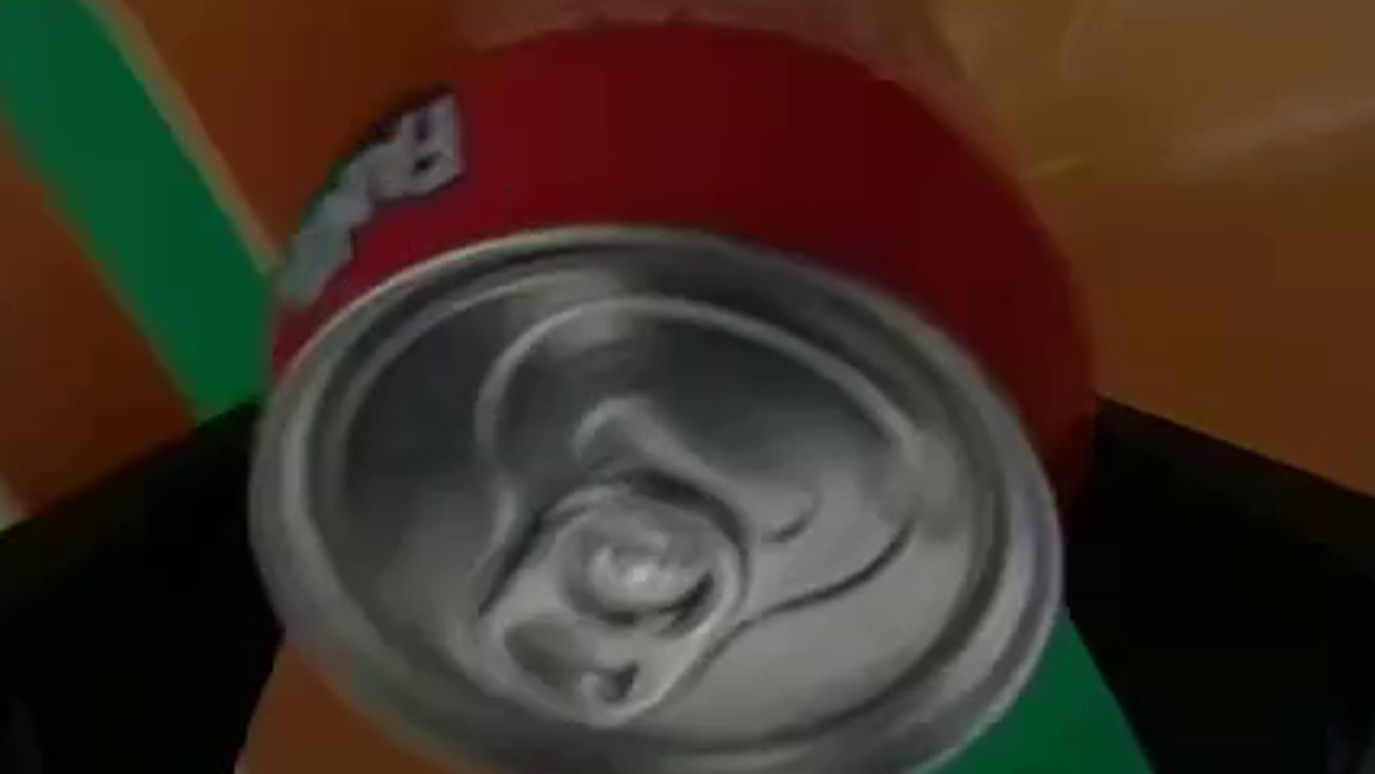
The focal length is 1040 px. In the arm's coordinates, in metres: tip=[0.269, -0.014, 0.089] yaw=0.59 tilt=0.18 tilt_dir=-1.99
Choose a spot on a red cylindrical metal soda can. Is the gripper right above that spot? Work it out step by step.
Red cylindrical metal soda can: at (673, 364)
Going straight down, the gripper lands at: (659, 437)
Offset right in the picture ≈ 0.003 m
Offset up in the picture ≈ 0.026 m
Picture right, in the arm's axes = (cos(yaw), sin(yaw)) = (cos(0.59), sin(0.59)) = (0.831, 0.556)
Picture up, in the arm's axes = (-sin(yaw), cos(yaw)) = (-0.556, 0.831)
Move = offset right × picture right + offset up × picture up = 0.003 × (0.831, 0.556) + 0.026 × (-0.556, 0.831) = (-0.012, 0.023) m
Goal = tip + move = (0.269, -0.014) + (-0.012, 0.023) = (0.257, 0.009) m
Distance to move = √((-0.012)² + 0.023²) = 0.026 m
Lined up (within 0.02 m)? 0.026 ≥ 0.02, so no
